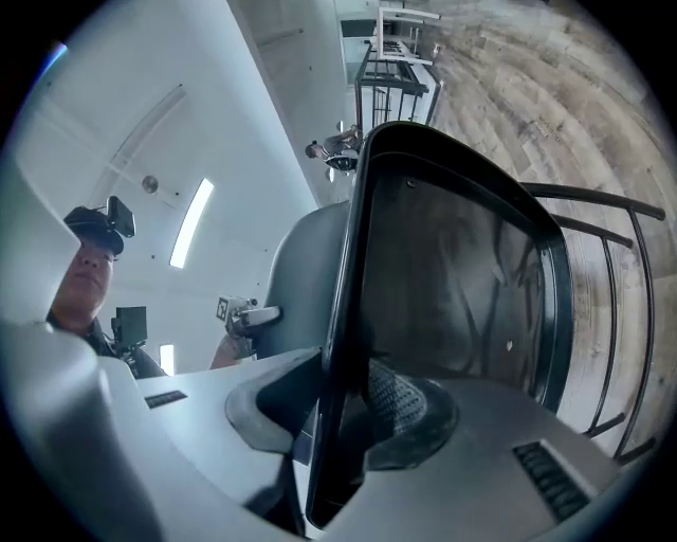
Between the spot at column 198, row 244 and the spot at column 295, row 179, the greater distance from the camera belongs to the spot at column 295, row 179.
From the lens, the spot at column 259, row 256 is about 4.07 m away.
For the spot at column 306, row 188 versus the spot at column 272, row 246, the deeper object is the spot at column 272, row 246.
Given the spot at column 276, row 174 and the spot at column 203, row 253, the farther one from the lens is the spot at column 276, row 174.
